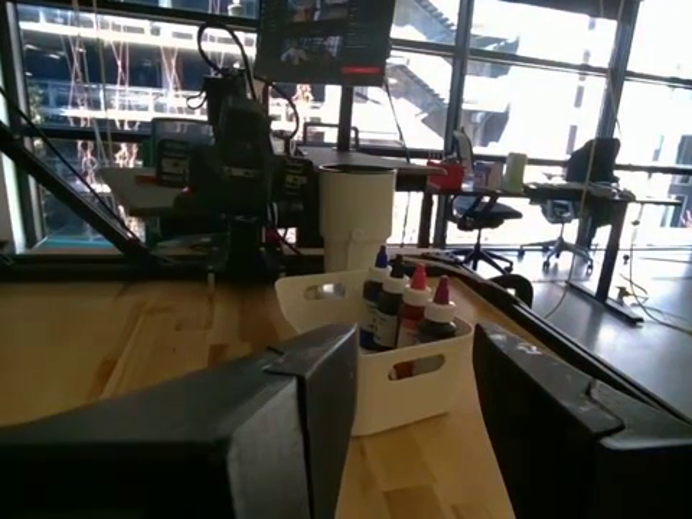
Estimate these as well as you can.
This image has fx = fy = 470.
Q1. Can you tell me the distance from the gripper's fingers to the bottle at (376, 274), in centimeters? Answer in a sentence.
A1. From the fingertips, the distance to the bottle at (376, 274) comes to 43.6 centimeters.

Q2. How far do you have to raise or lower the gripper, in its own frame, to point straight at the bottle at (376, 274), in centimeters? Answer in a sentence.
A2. The up/down move of the end effector in its own frame that lines it up with the bottle at (376, 274) is 15.1 centimeters down.

